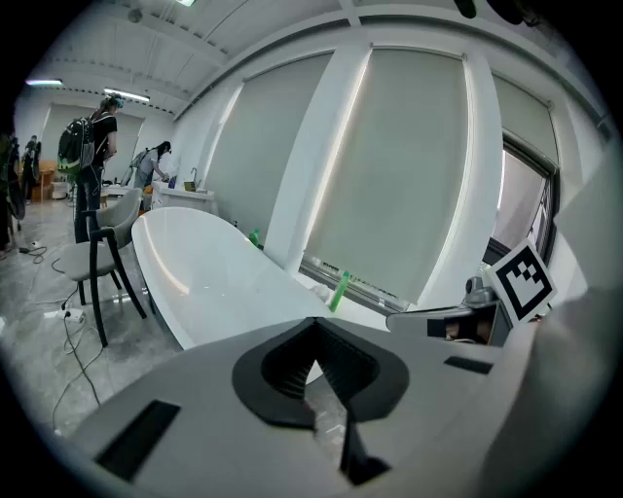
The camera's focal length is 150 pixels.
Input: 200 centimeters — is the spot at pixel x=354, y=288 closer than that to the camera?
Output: Yes.
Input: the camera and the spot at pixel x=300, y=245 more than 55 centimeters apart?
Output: Yes.
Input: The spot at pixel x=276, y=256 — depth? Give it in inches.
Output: About 33.9 inches.
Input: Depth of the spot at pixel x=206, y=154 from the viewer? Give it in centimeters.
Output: Looks like 134.9 centimeters.
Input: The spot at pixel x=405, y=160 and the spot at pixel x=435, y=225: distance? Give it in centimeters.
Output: The distance is about 37.6 centimeters.
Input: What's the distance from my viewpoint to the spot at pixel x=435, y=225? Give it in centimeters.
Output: It's about 61.1 centimeters away.
